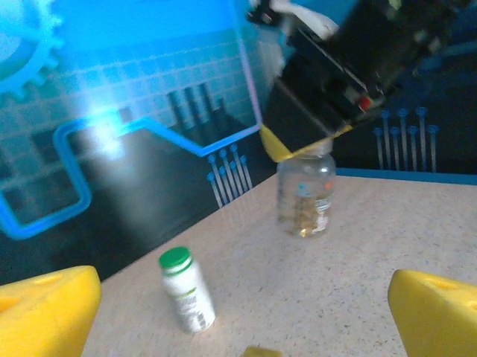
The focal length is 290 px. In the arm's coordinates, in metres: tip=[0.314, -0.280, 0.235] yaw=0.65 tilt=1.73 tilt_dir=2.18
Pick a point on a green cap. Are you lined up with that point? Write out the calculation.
Green cap: pixel (176, 256)
Spot straight below the gripper: below the image
Offset right in the image ≈ -0.112 m
Offset up in the image ≈ 0.228 m
Image right, in the arm's axes = (cos(yaw), sin(yaw)) = (cos(0.65), sin(0.65)) = (0.796, 0.605)
Image up, in the arm's axes = (-sin(yaw), cos(yaw)) = (-0.605, 0.796)
Move = offset right × image right + offset up × image up = -0.112 × (0.796, 0.605) + 0.228 × (-0.605, 0.796) = (-0.227, 0.114) m
Target = tip + move = (0.314, -0.280) + (-0.227, 0.114) = (0.087, -0.166) m
Distance to move = √((-0.227)² + 0.114²) = 0.254 m
Lined up (within 0.02 m)? 0.254 ≥ 0.02, so no
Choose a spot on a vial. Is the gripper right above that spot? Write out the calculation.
Vial: pixel (182, 279)
Spot straight below the gripper: below the image
Offset right in the image ≈ -0.108 m
Offset up in the image ≈ 0.213 m
Image right, in the arm's axes = (cos(yaw), sin(yaw)) = (cos(0.65), sin(0.65)) = (0.796, 0.605)
Image up, in the arm's axes = (-sin(yaw), cos(yaw)) = (-0.605, 0.796)
Move = offset right × image right + offset up × image up = -0.108 × (0.796, 0.605) + 0.213 × (-0.605, 0.796) = (-0.215, 0.104) m
Target = tip + move = (0.314, -0.280) + (-0.215, 0.104) = (0.099, -0.176) m
Distance to move = √((-0.215)² + 0.104²) = 0.239 m
Lined up (within 0.02 m)? 0.239 ≥ 0.02, so no
